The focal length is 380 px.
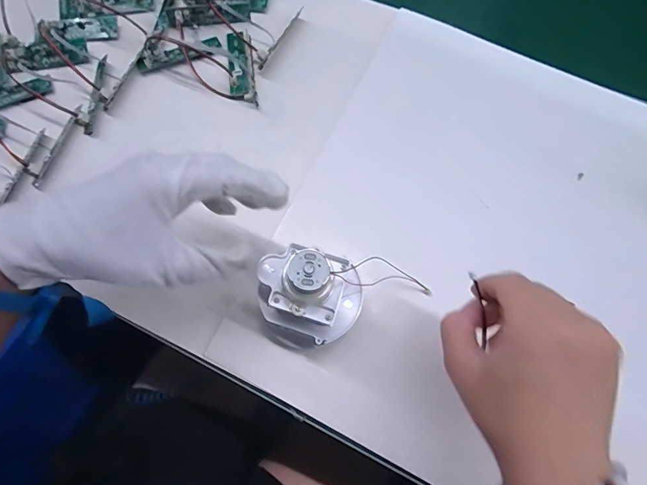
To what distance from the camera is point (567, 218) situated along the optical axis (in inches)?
13.37

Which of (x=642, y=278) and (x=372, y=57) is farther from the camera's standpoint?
(x=372, y=57)

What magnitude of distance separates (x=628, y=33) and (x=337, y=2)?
4.041ft

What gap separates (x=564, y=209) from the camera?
0.341 meters

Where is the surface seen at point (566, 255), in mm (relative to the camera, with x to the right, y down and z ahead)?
(202, 11, 334)

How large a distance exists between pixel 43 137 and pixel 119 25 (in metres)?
0.144

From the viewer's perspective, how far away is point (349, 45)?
1.232 feet

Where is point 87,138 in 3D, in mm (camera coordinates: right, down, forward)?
(-214, -94, 328)

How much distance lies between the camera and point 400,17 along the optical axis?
1.258 feet

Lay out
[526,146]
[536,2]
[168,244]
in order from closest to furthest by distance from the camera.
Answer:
[168,244], [526,146], [536,2]

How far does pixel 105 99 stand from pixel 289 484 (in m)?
0.476

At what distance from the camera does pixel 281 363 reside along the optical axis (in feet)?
0.905

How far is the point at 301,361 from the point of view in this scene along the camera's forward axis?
0.908ft

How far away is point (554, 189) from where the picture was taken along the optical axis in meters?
0.346

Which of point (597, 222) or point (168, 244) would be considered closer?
point (168, 244)

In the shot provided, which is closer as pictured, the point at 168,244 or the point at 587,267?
the point at 168,244

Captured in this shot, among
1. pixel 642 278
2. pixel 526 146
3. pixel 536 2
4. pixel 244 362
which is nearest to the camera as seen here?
pixel 244 362

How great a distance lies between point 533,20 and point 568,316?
4.874ft

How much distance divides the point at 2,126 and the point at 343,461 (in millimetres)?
510

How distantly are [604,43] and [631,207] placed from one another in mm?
1221

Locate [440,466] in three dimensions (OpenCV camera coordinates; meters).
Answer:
(0.079, 0.153, 0.266)

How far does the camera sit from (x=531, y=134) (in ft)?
1.153

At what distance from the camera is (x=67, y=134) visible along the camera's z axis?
1.082 ft
